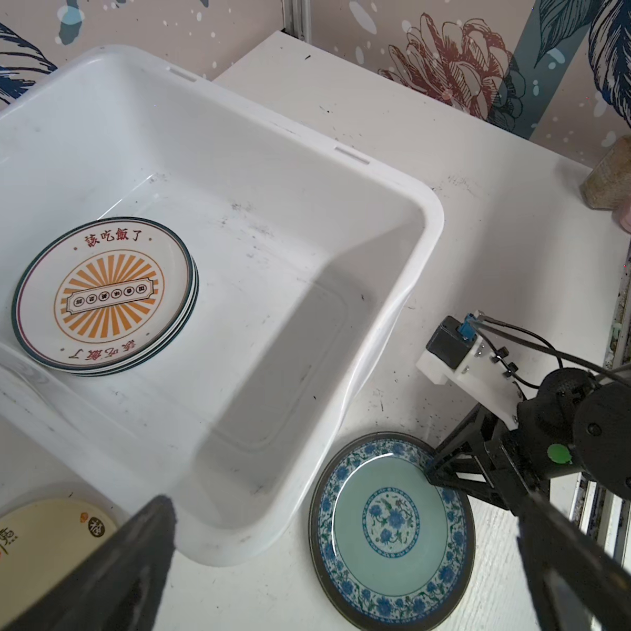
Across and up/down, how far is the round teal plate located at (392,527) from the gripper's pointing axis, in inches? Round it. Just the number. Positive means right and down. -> 2, 9
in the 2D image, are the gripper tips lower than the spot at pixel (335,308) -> yes
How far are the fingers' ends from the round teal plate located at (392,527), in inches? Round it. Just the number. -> 11
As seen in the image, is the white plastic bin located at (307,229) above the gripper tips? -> yes
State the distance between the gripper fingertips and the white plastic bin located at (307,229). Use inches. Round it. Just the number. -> 15
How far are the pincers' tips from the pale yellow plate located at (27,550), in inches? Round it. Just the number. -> 15
